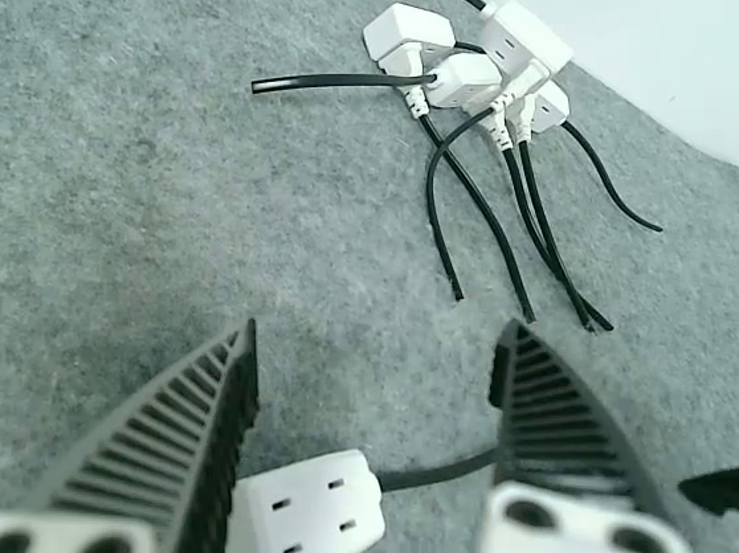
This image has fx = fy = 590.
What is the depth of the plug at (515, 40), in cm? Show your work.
Physical span ~ 5.6 cm
Opposite edges: (483, 9), (552, 75)
Apparent span = sqrt((552 - 483)**2 + (75 - 9)**2) = 95 px
Depth = focal length * physical span / apparent span = 590 * 5.6 / 95 = 34.8 cm
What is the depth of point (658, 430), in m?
0.343
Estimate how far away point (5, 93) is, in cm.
19.9
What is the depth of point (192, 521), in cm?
7.9
